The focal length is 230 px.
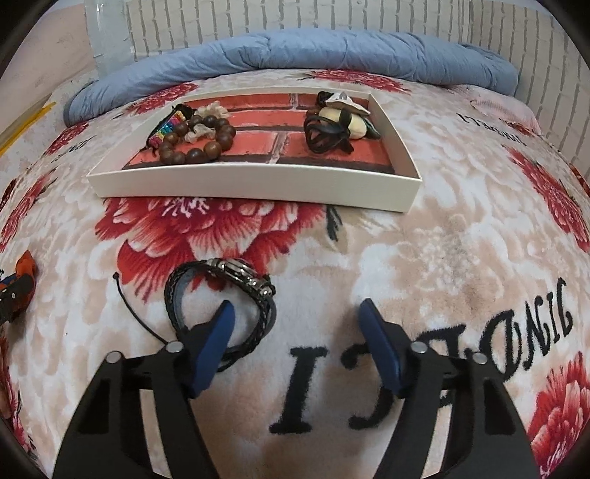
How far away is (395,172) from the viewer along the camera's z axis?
0.20 metres

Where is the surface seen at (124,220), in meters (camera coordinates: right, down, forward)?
(-0.163, -0.020, 0.171)

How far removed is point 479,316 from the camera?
0.11 metres

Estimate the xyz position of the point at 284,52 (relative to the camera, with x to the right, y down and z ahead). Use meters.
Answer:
(-0.034, -0.584, 0.520)

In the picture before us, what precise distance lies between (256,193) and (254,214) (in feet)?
0.05

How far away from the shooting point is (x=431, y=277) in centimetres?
13.2

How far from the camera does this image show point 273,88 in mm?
298

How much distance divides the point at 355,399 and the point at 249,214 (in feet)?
0.48

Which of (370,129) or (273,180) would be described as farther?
(370,129)

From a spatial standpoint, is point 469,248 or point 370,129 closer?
point 469,248

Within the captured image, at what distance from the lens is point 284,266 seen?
0.466 ft

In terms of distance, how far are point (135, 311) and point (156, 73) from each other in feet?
2.75

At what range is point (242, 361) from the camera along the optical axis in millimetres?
104

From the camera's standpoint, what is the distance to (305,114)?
29.0 cm

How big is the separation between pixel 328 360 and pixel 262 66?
0.78m

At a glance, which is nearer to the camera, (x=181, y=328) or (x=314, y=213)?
(x=181, y=328)

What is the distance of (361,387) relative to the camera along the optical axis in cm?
9.4

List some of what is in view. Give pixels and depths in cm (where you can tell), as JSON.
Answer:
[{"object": "rolled blue duvet", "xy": [295, 52], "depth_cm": 51.8}, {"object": "metal clasp", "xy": [238, 272], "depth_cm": 12.1}, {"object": "wooden bead bracelet", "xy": [199, 144]}, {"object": "white tray", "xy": [254, 188], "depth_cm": 16.7}]
